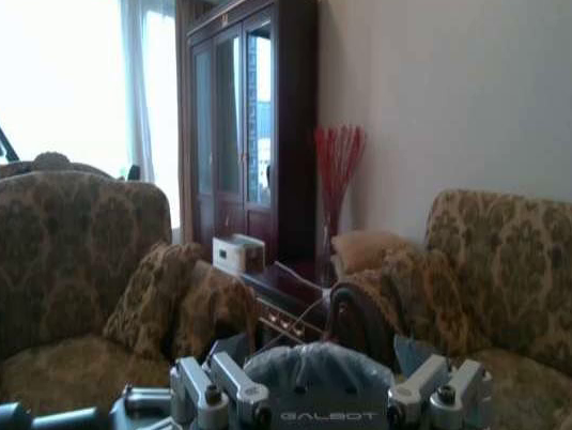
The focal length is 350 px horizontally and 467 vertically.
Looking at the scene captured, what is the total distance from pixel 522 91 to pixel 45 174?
2.345 m

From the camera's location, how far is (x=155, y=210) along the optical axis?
1877 millimetres

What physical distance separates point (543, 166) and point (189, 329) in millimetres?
1785

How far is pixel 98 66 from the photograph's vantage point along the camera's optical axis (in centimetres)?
348.9

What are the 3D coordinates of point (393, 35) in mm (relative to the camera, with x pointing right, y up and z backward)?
(725, 900, -2336)

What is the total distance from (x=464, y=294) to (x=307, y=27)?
1.950m

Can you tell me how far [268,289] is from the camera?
2104mm

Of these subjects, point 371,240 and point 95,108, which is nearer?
point 371,240

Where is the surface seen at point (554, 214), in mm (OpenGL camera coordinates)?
(1147, 2, -1434)

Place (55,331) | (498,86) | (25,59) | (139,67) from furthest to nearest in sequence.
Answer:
(139,67)
(25,59)
(498,86)
(55,331)

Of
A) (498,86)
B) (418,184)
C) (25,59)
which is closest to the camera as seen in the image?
(498,86)

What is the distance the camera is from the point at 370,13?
247.8 cm

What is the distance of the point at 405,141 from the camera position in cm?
228.8

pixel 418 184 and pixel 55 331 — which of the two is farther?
pixel 418 184

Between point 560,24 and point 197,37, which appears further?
point 197,37

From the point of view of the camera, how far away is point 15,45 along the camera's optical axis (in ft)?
10.170

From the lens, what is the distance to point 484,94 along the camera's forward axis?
189.9 cm

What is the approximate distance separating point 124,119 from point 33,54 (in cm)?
80.4

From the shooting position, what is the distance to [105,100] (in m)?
3.543

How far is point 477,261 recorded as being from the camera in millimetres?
1619

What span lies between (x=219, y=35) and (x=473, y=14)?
223.3 centimetres

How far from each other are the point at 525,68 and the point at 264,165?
1.839 metres

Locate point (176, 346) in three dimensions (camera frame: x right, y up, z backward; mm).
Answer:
(-443, -399, -1412)
